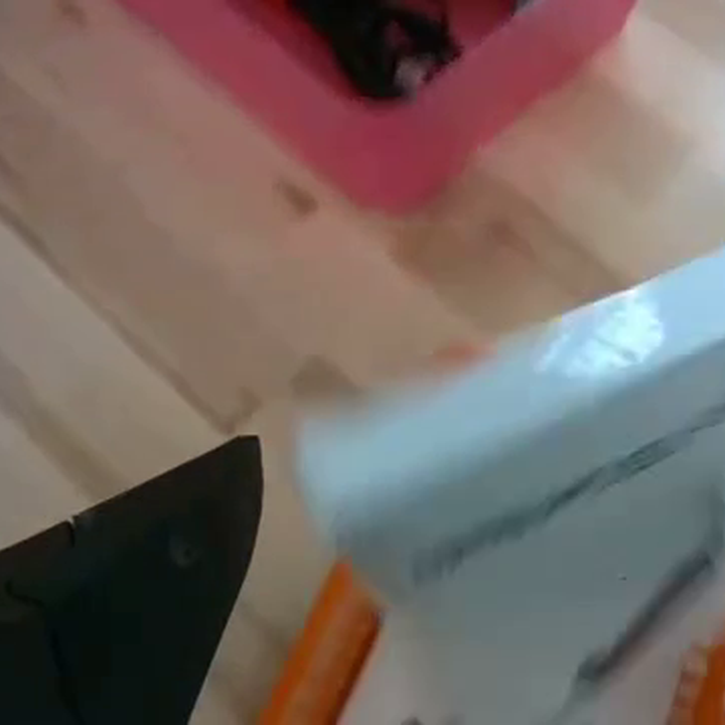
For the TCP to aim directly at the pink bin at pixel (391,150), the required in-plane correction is 0.035 m to the left and 0.045 m up.
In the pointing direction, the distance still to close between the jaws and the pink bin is 0.136 m.
